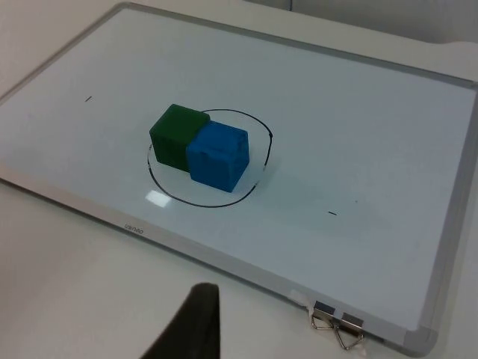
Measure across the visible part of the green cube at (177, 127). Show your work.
Actual span ≈ 6.7 cm
Edges: (164, 163), (186, 107)
Span in the image = √((186 − 164)² + (163 − 107)²) = 60 px
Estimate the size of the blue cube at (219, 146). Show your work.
Actual span ≈ 6.7 cm
Edges: (207, 185), (227, 125)
Span in the image = √((227 − 207)² + (185 − 125)²) = 63 px
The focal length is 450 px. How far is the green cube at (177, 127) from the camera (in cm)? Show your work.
Distance = focal length × actual span ÷ span in the image = 450 × 6.7 ÷ 60 = 50.2 cm
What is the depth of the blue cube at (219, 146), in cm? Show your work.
Distance = focal length × actual span ÷ span in the image = 450 × 6.7 ÷ 63 = 47.9 cm
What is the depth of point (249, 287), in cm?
42.3
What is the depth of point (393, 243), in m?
0.443
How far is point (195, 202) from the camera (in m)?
0.485
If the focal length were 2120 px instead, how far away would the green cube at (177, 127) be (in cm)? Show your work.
Distance = focal length × actual span ÷ span in the image = 2120 × 6.7 ÷ 60 = 236.7 cm
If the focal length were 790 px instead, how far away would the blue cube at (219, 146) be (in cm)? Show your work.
Distance = focal length × actual span ÷ span in the image = 790 × 6.7 ÷ 63 = 84.0 cm
